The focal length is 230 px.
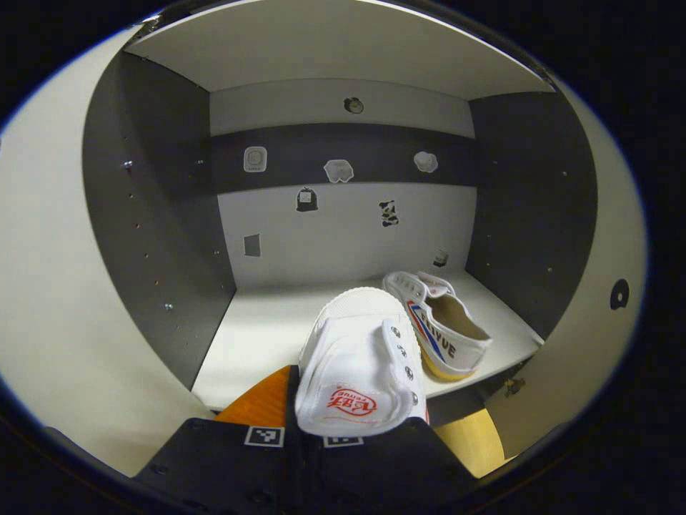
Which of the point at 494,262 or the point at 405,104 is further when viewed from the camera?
the point at 494,262

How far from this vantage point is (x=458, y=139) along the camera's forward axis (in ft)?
1.138

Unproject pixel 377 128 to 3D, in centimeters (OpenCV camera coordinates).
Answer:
(6.9, -24.5, 32.7)

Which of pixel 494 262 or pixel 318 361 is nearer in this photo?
pixel 318 361

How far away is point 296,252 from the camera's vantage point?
0.400 metres

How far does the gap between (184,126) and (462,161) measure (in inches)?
18.41

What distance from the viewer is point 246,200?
1.128 ft

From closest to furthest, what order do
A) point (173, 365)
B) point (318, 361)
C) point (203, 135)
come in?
point (318, 361) → point (173, 365) → point (203, 135)

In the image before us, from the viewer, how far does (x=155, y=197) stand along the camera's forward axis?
0.152 metres

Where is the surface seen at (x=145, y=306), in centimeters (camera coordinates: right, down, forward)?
(-15.9, 4.7, 13.1)

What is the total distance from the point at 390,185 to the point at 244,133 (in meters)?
0.264

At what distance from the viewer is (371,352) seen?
116mm

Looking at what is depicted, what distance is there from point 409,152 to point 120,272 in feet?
1.425

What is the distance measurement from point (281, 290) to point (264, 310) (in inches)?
2.82

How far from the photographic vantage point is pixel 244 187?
0.333 m

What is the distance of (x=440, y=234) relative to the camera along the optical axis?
42.8cm

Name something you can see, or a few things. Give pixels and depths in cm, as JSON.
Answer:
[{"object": "white canvas sneaker", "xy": [361, 368], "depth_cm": 10.5}]

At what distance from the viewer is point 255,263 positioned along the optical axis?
15.52 inches
